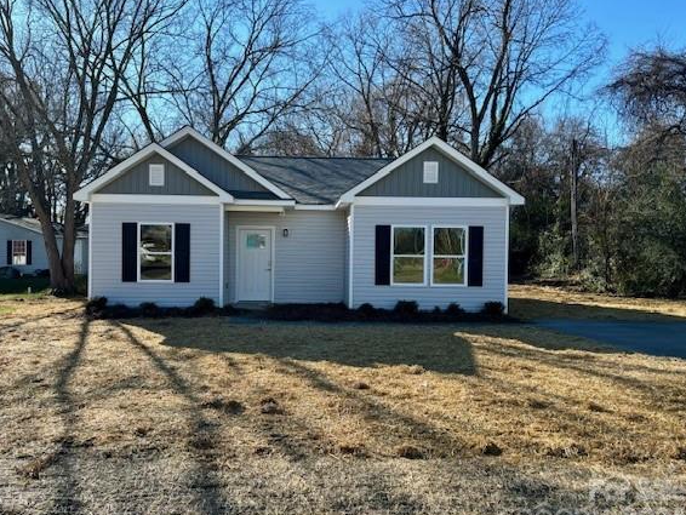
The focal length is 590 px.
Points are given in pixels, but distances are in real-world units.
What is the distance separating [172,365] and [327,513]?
495cm

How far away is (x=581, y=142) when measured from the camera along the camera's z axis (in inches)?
1250

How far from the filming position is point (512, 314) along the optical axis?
14907mm

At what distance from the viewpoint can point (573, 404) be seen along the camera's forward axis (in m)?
6.11

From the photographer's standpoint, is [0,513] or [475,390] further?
[475,390]

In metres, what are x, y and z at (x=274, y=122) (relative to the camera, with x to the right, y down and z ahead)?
(-3.53, -6.92, 30.10)

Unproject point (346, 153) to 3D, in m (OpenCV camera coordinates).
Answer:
(0.18, -6.31, 35.54)

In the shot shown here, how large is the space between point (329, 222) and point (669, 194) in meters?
12.2

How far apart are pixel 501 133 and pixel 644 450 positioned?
84.9ft

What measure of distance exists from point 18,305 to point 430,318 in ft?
38.2

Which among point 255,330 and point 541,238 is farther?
point 541,238

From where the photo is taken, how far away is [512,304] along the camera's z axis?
1732 cm

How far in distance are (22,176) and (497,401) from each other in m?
18.5

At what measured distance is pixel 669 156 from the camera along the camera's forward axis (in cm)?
2244

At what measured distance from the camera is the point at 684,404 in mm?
6207

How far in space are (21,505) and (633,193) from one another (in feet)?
73.0

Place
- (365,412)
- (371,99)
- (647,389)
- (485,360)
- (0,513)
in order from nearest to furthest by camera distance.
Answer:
(0,513) → (365,412) → (647,389) → (485,360) → (371,99)

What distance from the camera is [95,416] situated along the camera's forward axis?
5.33 meters

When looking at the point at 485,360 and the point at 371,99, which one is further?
the point at 371,99

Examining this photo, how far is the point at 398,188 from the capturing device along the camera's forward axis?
550 inches

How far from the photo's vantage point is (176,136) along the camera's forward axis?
14861 mm

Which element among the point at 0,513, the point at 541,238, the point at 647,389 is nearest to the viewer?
the point at 0,513

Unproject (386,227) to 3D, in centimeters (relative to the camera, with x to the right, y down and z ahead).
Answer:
(102, -72, 1397)
